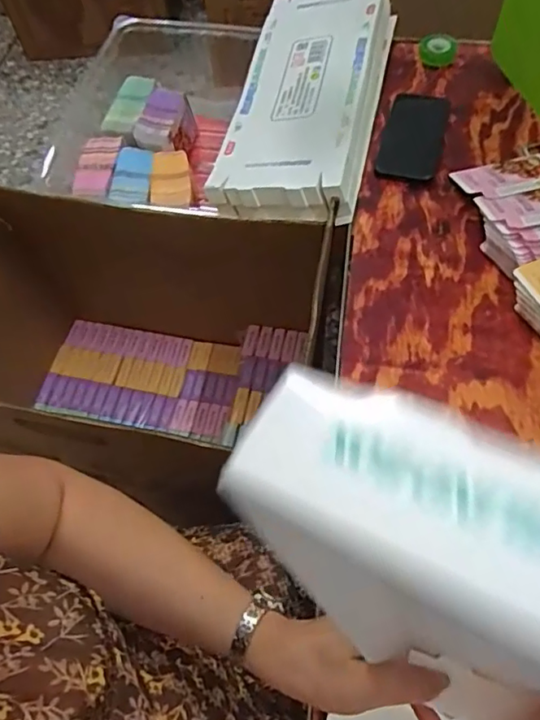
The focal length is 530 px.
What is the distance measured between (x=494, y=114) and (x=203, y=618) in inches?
29.45

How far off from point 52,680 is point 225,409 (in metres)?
0.805

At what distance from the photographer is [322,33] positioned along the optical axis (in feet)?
2.587

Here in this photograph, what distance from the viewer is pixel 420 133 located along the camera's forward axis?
0.745 meters

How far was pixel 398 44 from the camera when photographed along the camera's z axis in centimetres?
81.8

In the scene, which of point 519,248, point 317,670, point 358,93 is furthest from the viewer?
point 358,93

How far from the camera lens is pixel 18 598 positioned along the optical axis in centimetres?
25.1

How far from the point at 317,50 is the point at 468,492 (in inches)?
32.83

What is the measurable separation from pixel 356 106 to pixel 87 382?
71.9 centimetres

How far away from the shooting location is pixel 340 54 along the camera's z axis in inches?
29.95

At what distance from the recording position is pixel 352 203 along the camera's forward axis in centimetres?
68.2

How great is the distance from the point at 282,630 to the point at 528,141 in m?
0.697

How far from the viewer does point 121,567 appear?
0.369m

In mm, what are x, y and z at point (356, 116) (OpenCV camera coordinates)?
(116, -326, 714)

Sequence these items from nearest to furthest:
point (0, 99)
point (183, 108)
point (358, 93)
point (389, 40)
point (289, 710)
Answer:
point (289, 710) < point (358, 93) < point (389, 40) < point (183, 108) < point (0, 99)

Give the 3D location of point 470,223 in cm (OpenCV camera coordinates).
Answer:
(24.7, -16.9, 65.8)

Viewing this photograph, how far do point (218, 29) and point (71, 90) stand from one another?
1.048 metres

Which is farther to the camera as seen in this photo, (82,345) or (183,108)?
(82,345)

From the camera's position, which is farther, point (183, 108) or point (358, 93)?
point (183, 108)

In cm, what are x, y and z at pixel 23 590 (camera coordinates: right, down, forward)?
(-11.7, 11.0, 25.5)

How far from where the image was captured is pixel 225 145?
0.743 meters

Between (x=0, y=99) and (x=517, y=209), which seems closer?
(x=517, y=209)

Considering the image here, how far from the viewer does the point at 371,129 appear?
735mm
